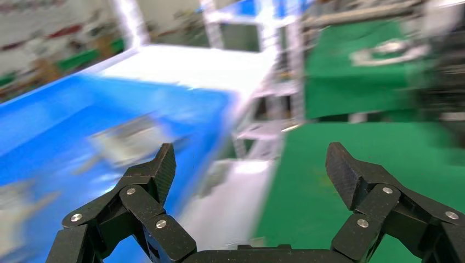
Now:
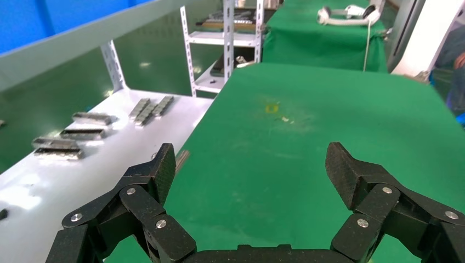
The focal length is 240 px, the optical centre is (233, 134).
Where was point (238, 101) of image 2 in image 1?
[299, 176]
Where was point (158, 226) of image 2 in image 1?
on the gripper
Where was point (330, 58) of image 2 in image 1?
[375, 99]
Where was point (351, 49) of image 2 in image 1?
[397, 89]
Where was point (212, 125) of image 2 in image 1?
[279, 208]
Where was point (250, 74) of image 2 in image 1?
[303, 140]
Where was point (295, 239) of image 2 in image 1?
out of view
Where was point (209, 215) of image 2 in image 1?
out of view
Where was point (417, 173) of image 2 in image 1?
out of view
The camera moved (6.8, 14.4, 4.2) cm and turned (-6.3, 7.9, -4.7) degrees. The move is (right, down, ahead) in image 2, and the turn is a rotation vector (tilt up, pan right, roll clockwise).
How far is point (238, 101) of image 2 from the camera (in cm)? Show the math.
In image 1: (299, 176)
Lens distortion: small
Corrected for the turn = (299, 176) rotated by (6.3, -7.9, 4.7) degrees = (261, 152)
Parallax in y = 152 - 101 = 51 px
Pixels from centre = 152 - 134 = 18 px
Depth = (focal length · move down - pixels from centre · move ahead) / parallax = (240 · 14.4 - 18 · 4.2) / 51 = (3456 - 75.6) / 51 = 3380.4 / 51 = 66.3 cm
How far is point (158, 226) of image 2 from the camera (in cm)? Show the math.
In image 1: it moves with the camera, so can't triangulate
Estimated depth ≈ 8.7 cm
